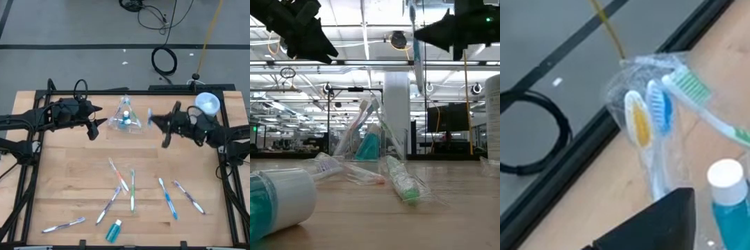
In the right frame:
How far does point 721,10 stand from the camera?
54.1 centimetres

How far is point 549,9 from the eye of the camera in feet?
7.52

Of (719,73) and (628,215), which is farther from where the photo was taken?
(719,73)

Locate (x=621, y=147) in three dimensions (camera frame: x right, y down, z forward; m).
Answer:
(-0.001, 0.020, 0.442)

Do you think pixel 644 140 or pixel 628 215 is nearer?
pixel 644 140

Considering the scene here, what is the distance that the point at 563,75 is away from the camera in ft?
6.34

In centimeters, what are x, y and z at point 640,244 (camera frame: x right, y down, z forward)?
(0.3, 1.9, 7.7)

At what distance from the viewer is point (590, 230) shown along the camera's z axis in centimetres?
39.0

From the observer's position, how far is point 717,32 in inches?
20.62

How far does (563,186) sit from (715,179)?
178 millimetres

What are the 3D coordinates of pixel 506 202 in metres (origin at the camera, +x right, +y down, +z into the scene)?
(-0.349, 0.239, 1.562)

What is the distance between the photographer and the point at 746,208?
28.6cm

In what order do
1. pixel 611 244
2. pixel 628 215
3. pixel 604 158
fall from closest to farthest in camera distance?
pixel 611 244 → pixel 628 215 → pixel 604 158

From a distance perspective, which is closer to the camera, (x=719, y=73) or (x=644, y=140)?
(x=644, y=140)

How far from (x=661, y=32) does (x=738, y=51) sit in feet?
4.97

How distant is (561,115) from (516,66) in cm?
56.1

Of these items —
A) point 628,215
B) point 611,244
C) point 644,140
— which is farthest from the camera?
point 628,215

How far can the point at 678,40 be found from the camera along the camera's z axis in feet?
1.66

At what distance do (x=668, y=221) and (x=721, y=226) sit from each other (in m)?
0.22

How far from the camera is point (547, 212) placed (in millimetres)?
412

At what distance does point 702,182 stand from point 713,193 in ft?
0.36

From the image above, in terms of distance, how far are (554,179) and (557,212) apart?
27 millimetres

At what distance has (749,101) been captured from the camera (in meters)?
0.44
